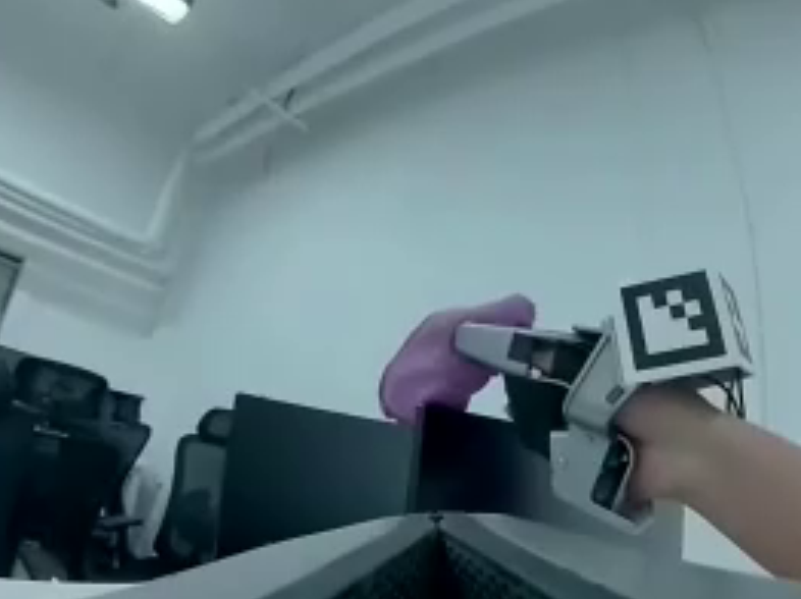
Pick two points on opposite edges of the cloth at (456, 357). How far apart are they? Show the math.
True size ≈ 7.1 cm
Opposite edges: (417, 328), (488, 381)
Size in pixels = √((488 − 417)² + (381 − 328)²) = 89 px
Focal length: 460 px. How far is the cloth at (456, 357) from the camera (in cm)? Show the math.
Depth = focal length × true size / size in pixels = 460 × 7.1 / 89 = 36.7 cm
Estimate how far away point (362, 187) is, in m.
2.335
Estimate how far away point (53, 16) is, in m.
2.286
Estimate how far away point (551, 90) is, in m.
1.835
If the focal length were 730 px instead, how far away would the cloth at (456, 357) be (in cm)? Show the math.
Depth = focal length × true size / size in pixels = 730 × 7.1 / 89 = 58.2 cm
